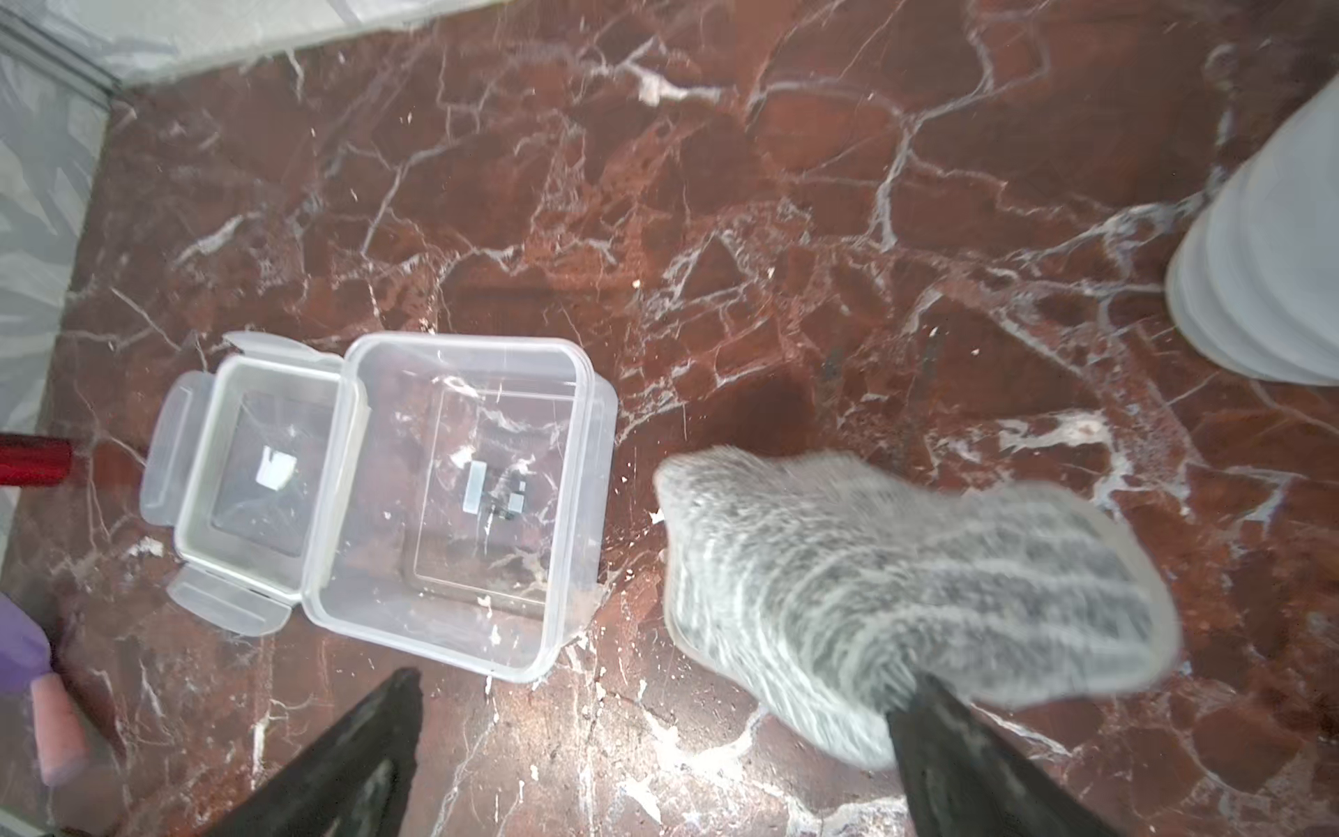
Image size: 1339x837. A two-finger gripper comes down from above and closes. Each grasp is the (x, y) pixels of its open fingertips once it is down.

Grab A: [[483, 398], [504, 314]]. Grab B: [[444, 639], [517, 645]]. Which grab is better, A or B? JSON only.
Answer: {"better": "A", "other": "too_narrow"}

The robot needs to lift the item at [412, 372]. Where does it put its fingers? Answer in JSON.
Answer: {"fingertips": [[476, 327], [478, 385]]}

